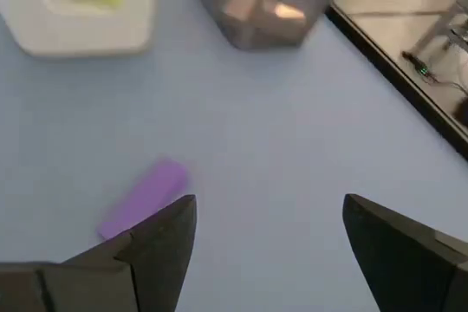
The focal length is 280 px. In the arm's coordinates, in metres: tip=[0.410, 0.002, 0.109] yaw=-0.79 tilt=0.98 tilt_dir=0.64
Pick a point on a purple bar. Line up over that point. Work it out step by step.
Purple bar: pixel (144, 198)
Where the gripper would land: (221, 273)
Offset right in the picture ≈ -0.062 m
Offset up in the picture ≈ 0.045 m
Picture right, in the arm's axes = (cos(yaw), sin(yaw)) = (cos(-0.79), sin(-0.79)) = (0.704, -0.710)
Picture up, in the arm's axes = (-sin(yaw), cos(yaw)) = (0.710, 0.704)
Move = offset right × picture right + offset up × picture up = -0.062 × (0.704, -0.710) + 0.045 × (0.710, 0.704) = (-0.012, 0.076) m
Goal = tip + move = (0.410, 0.002) + (-0.012, 0.076) = (0.398, 0.078) m
Length of the move = √((-0.012)² + 0.076²) = 0.077 m
Lined up before moving (within 0.02 m)? 0.077 ≥ 0.02, so no
